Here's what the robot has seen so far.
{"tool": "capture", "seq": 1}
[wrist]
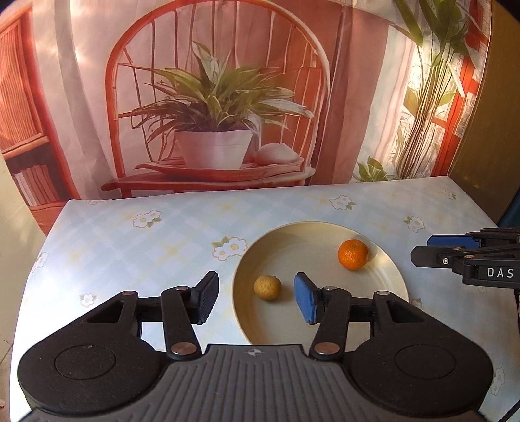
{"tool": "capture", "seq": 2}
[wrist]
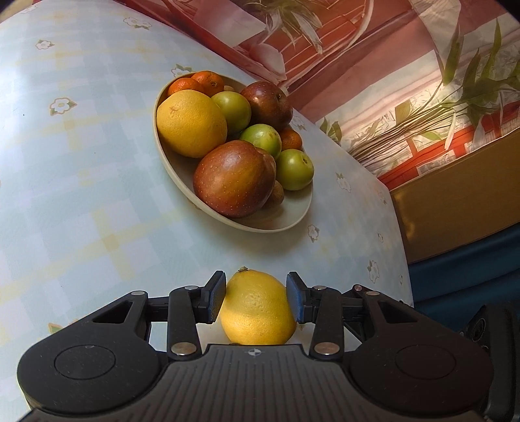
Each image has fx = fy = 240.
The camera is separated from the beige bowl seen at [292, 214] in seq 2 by 250 mm.
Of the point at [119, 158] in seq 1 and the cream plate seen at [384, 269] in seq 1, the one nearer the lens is the cream plate seen at [384, 269] in seq 1.
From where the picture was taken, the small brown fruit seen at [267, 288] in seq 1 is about 236 mm away.
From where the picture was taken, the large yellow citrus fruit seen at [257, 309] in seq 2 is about 136 mm away.
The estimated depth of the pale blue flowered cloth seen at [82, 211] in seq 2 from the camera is 136 mm.
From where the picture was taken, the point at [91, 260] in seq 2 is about 131 mm away.
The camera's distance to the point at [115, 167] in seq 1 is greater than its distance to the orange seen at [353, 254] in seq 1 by 169 mm.
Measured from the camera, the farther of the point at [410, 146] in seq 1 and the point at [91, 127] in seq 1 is the point at [410, 146] in seq 1.
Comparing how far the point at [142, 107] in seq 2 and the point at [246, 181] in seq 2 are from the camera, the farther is the point at [142, 107] in seq 2.
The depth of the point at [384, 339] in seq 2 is 58 mm.
